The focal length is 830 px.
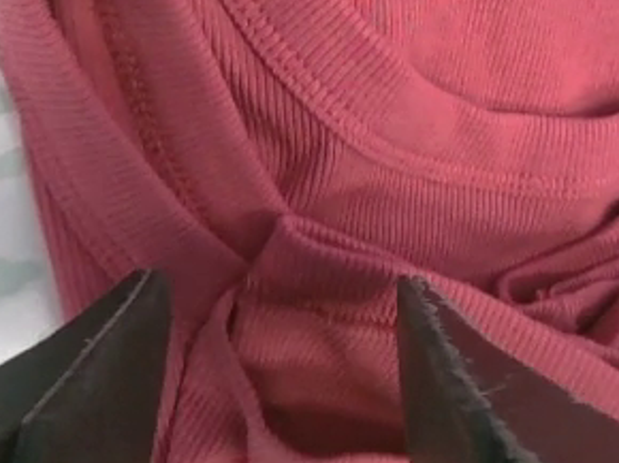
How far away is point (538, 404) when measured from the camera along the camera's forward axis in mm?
89

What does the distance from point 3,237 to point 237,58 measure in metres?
0.05

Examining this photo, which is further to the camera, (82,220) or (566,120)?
(566,120)

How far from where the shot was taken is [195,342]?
0.17m

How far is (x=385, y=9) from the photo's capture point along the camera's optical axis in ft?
0.55

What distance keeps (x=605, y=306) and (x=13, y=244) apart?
13.7 cm

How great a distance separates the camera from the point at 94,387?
97 mm

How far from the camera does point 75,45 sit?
0.449 ft

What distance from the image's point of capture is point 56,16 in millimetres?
135

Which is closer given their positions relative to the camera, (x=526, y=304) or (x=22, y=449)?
(x=22, y=449)

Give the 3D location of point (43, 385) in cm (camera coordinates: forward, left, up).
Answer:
(9.4, 2.9, -1.7)

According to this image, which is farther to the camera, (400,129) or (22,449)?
(400,129)

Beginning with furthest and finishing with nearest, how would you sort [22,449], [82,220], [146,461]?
[82,220]
[146,461]
[22,449]

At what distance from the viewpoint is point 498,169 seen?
0.20m

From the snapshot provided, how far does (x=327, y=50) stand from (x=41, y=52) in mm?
53

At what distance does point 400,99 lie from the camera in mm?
169

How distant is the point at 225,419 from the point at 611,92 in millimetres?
124

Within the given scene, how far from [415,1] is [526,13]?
0.03 m

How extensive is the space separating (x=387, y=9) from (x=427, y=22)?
0.01m

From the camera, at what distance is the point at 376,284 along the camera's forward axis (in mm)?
172

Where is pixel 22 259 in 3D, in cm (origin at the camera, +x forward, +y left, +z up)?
(15.4, 5.3, -0.5)

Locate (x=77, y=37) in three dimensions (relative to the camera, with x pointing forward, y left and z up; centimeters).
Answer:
(13.7, 3.9, 3.2)

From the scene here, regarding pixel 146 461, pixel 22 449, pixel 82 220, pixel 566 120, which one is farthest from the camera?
pixel 566 120
